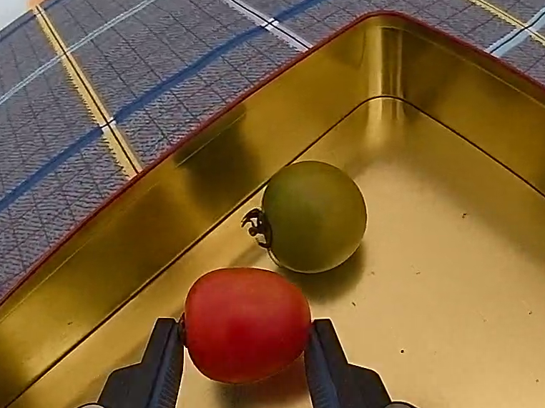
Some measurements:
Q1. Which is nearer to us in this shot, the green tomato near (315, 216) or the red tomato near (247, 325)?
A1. the red tomato

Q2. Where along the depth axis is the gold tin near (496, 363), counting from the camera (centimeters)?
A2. 12.3 cm

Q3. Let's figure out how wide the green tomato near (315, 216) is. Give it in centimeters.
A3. 3.5 cm

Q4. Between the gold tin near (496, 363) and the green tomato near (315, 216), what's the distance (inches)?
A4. 3.1 in

